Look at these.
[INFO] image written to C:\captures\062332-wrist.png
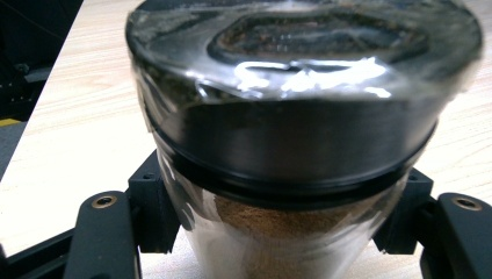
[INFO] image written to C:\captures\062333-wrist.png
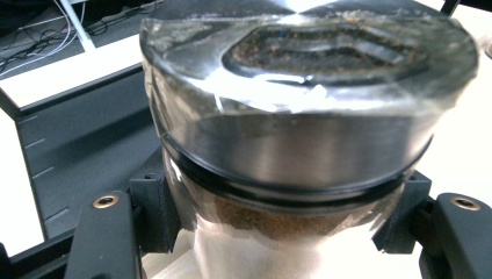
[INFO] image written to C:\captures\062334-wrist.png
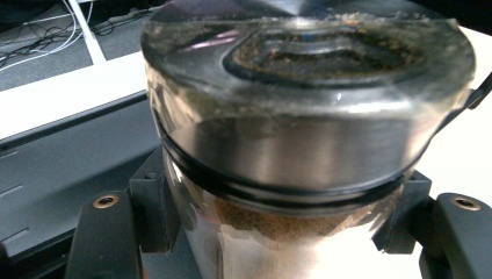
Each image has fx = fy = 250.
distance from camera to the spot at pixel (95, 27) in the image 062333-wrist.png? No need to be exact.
It's about 171 centimetres away.
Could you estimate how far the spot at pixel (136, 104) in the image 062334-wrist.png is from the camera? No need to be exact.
Estimated at 23 centimetres.
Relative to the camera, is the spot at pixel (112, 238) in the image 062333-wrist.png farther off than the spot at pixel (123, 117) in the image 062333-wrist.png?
No
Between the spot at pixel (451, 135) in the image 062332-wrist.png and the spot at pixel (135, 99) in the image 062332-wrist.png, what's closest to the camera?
The spot at pixel (451, 135) in the image 062332-wrist.png, it seems.
